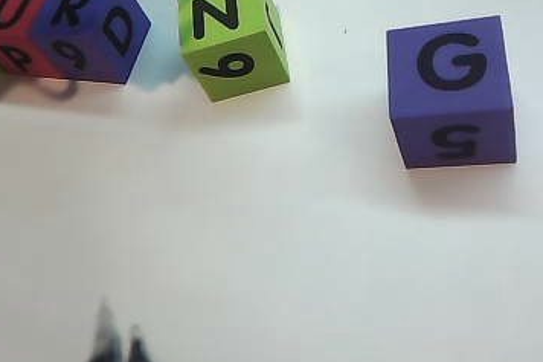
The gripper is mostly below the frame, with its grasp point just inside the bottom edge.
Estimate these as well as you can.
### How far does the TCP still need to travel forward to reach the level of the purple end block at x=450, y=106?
Around 192 millimeters forward.

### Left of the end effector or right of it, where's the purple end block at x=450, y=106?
Right, judging by the image.

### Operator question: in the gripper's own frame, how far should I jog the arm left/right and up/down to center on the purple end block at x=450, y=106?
Move 119 millimeters right and 86 millimeters down.

